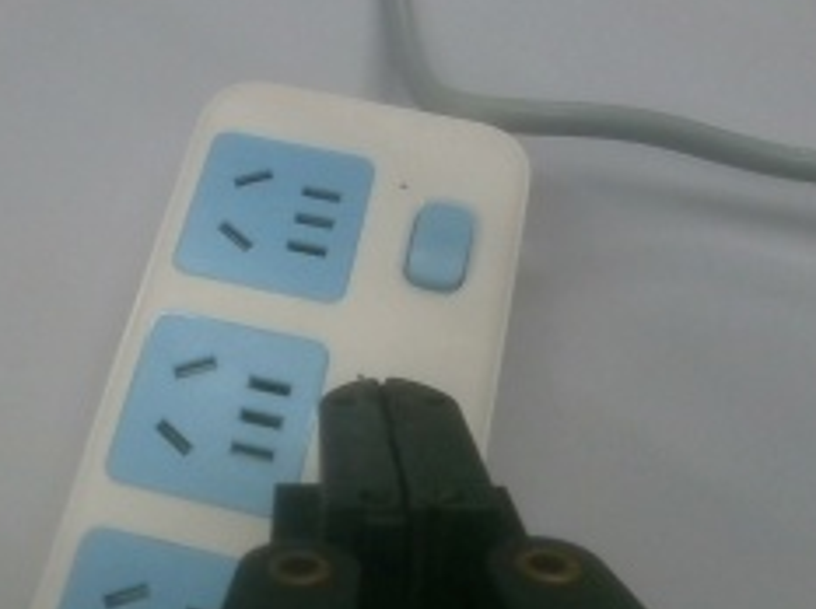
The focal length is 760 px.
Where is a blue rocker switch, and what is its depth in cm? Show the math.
Location: (432, 246)
Opposite edges: (409, 240), (471, 254)
Span in the image = sqrt((471 - 409)^2 + (254 - 240)^2) = 64 px
True span ≈ 1.2 cm
Distance from the camera = focal length * true span / span in the image = 760 * 1.2 / 64 = 14.2 cm
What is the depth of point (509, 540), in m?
0.076
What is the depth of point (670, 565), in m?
0.160
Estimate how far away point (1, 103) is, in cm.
19.8
